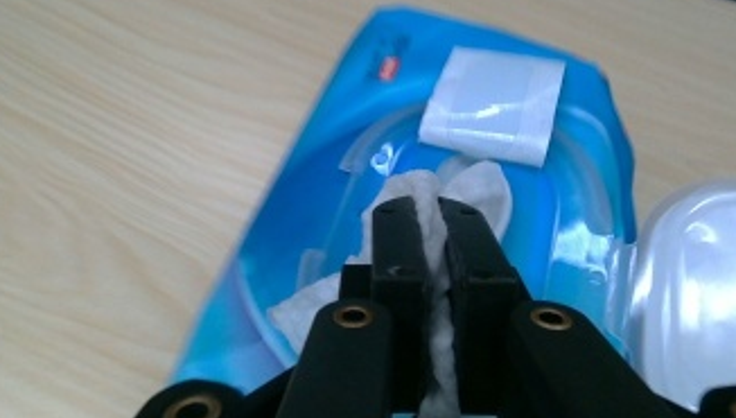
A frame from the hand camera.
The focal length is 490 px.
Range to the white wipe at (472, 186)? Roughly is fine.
13cm
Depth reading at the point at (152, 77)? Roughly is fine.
26cm
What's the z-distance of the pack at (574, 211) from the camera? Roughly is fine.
15cm
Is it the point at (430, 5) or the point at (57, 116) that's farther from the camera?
the point at (430, 5)
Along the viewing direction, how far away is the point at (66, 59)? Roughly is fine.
26cm
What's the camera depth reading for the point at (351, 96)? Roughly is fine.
16cm
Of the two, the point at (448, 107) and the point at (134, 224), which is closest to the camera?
the point at (448, 107)
